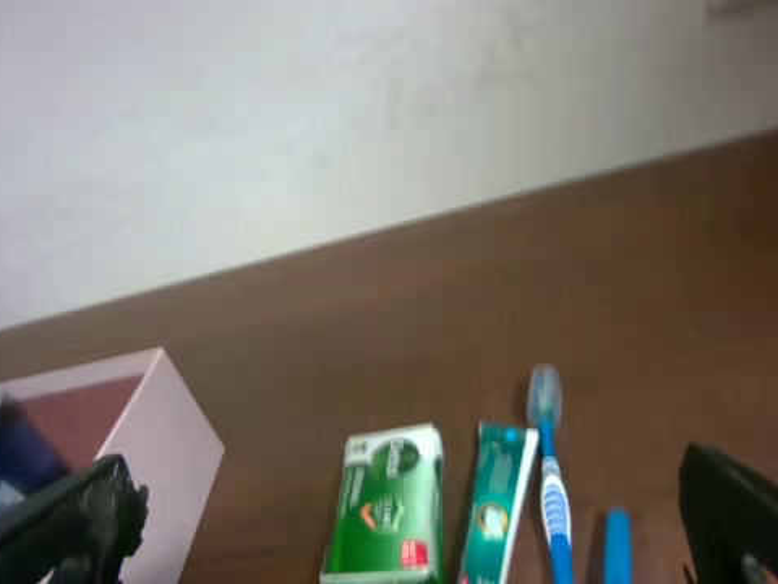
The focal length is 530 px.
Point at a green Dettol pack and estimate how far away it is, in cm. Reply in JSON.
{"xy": [384, 549], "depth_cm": 23.8}
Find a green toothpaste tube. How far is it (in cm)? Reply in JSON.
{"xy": [508, 451], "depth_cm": 28.8}
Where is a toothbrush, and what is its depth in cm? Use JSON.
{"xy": [543, 391], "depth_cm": 30.6}
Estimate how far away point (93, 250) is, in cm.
64.0
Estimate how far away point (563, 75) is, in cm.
54.9
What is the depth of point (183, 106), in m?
0.56
